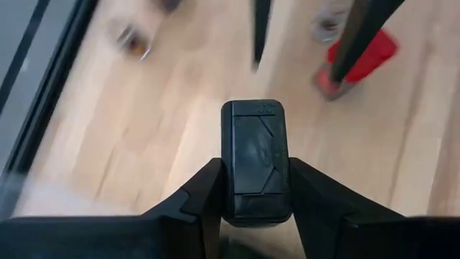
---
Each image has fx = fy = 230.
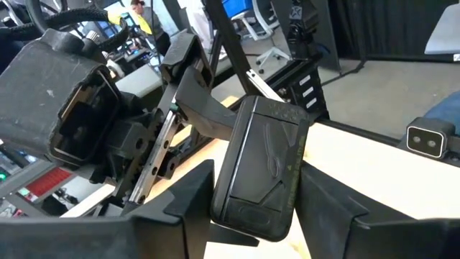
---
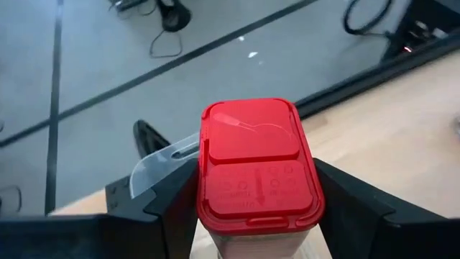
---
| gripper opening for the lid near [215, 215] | 45 mm |
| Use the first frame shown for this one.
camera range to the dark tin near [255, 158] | 99 mm |
